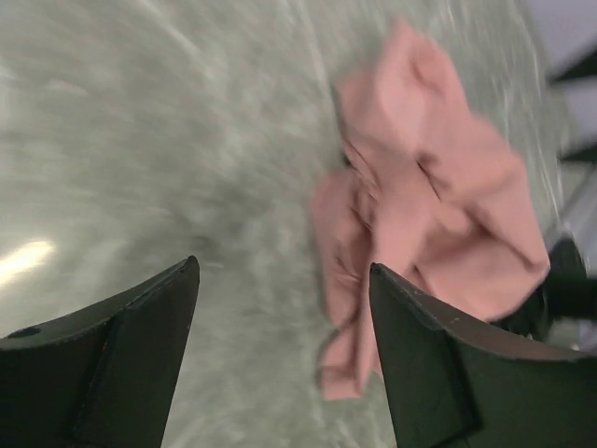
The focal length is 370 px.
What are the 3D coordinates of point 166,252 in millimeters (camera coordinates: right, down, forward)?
(-96, 19, 267)

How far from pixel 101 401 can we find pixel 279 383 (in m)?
0.244

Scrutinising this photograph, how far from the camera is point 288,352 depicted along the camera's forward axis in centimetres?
30.7

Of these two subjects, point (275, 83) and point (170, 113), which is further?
point (275, 83)

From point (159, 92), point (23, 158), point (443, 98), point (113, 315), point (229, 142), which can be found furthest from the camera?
point (443, 98)

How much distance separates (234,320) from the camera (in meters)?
0.287

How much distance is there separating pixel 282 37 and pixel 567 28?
0.468 m

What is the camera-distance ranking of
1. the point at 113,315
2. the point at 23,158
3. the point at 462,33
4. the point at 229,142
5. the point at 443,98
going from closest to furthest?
the point at 113,315, the point at 23,158, the point at 229,142, the point at 443,98, the point at 462,33

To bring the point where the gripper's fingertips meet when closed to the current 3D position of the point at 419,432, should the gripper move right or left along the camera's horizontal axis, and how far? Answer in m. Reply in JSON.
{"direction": "right", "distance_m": 0.035}

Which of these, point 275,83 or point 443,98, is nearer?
point 275,83

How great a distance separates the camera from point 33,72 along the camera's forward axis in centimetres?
23.5

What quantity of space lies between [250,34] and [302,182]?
13.5cm

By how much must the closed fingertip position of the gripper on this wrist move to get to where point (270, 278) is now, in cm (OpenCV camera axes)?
(-1.7, 2.6, 15.4)

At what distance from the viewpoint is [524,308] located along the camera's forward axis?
454 mm

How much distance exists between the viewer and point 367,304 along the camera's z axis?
30.2 centimetres

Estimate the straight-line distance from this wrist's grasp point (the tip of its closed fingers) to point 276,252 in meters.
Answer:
0.159

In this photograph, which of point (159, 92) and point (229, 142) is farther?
point (229, 142)

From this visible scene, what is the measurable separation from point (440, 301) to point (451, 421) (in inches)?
1.47

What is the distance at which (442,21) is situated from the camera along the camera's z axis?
0.436 m

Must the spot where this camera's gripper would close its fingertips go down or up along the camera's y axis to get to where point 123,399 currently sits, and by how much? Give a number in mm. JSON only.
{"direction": "down", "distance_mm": 24}

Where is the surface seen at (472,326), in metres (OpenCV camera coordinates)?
(0.041, 0.023, 0.085)

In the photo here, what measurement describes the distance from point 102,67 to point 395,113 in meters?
0.220

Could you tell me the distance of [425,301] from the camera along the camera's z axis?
10.2 centimetres

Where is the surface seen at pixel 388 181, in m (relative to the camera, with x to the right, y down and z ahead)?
(0.079, -0.039, 0.314)

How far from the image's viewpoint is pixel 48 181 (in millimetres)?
235

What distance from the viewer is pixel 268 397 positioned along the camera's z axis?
296 millimetres

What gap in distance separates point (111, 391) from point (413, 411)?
0.073m
